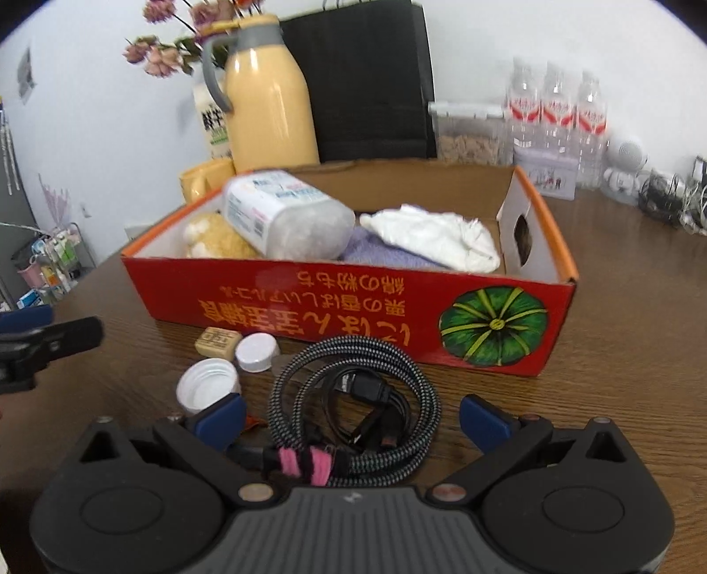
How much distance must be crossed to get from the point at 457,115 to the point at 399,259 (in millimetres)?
340

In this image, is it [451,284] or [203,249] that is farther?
[203,249]

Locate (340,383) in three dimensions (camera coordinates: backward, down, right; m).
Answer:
(-0.184, 0.037, -0.008)

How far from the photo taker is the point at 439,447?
0.510 ft

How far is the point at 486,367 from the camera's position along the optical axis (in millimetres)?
183

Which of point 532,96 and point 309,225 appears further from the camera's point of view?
point 532,96

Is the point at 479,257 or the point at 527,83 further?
the point at 527,83

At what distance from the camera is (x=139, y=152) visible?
2.710 ft

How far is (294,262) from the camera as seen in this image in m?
0.17

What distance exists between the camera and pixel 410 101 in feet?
1.40

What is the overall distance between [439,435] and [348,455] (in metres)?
0.06

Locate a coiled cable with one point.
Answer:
(354, 398)

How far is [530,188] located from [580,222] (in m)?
0.18

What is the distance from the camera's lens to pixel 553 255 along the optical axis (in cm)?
16.2

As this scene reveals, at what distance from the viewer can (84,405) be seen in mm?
195

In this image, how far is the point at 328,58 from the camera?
0.42 metres

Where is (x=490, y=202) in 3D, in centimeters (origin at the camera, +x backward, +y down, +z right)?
(-32.6, -12.8, 15.0)

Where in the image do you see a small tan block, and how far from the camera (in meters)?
(219, 342), 0.218 meters

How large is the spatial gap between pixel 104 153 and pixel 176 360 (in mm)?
1245
